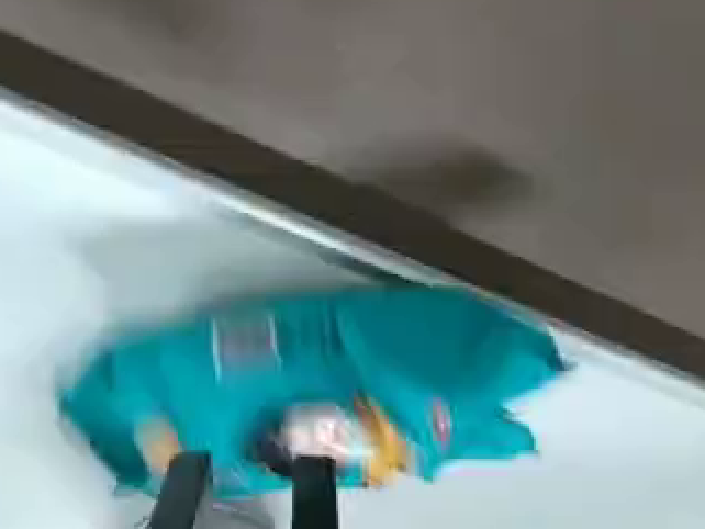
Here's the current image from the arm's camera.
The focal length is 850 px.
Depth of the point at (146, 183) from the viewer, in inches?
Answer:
7.9 in.
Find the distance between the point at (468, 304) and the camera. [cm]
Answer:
21.7 cm.
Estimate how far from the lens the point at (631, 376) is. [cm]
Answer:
26.1 cm.
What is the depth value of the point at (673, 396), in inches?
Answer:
10.6 in.
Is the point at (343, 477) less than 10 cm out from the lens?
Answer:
No.
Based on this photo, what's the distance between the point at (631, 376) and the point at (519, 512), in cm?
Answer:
6.3 cm.
